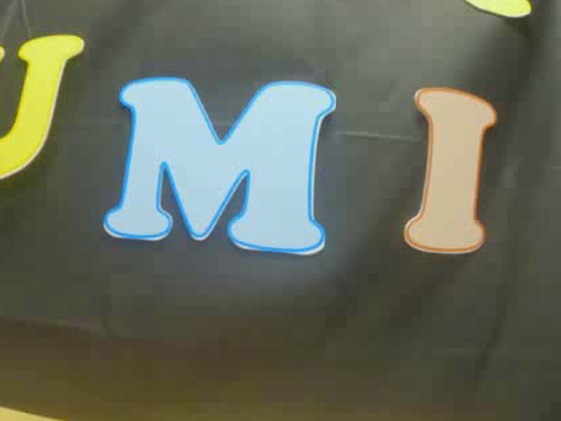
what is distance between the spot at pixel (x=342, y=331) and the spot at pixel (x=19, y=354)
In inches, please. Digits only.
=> 16.7
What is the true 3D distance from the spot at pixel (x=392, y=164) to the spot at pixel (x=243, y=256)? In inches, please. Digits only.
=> 8.8
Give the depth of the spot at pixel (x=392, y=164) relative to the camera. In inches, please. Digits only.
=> 20.1
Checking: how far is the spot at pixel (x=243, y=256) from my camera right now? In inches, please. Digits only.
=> 19.5
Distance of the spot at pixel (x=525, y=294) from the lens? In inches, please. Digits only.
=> 19.6
